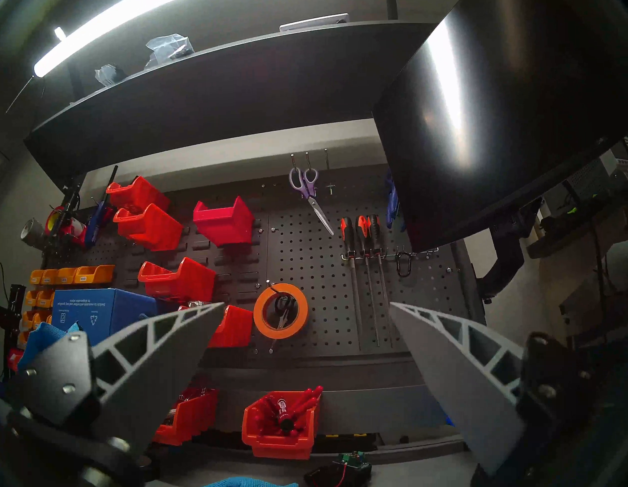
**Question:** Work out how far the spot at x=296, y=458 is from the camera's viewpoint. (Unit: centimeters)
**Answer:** 30.6 cm.

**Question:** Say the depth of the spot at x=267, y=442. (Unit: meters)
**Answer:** 0.307 m.

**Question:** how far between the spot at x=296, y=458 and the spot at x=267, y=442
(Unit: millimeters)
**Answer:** 49 mm.

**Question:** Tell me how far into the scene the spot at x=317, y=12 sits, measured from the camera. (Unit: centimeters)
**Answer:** 124.3 cm.

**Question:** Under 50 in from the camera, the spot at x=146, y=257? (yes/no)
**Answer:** Yes.

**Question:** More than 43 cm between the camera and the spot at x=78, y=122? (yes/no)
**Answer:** Yes.

